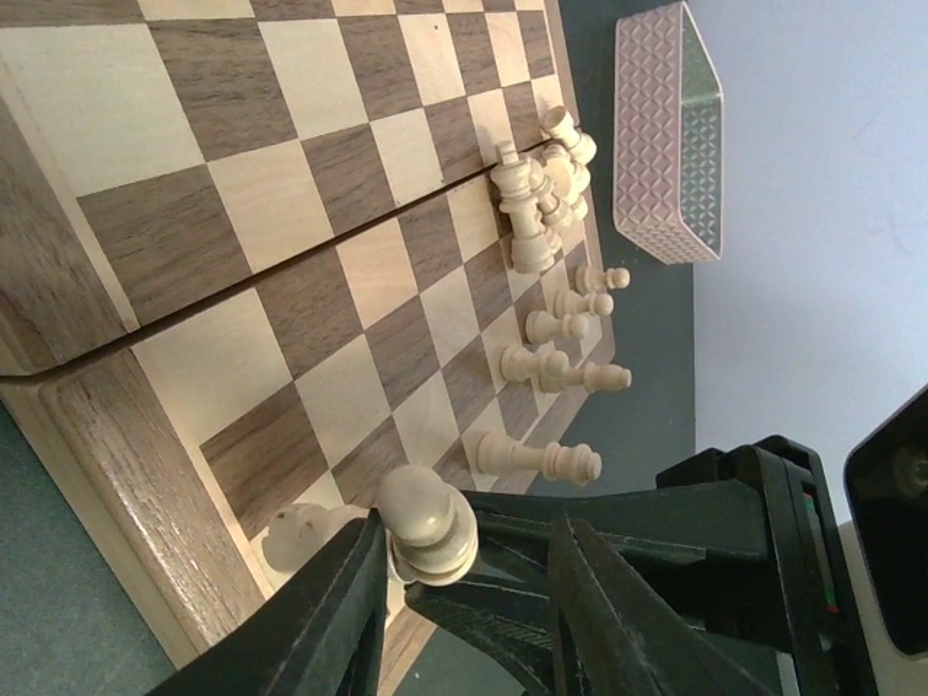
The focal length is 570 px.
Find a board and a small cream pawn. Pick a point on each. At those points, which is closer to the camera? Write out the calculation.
Board: at (192, 144), depth ≈ 12.9 cm
Small cream pawn: at (543, 326), depth ≈ 26.4 cm
Comparison: 12.9 < 26.4
Answer: board
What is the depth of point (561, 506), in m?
0.133
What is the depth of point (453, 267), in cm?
21.6
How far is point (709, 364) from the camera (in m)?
0.714
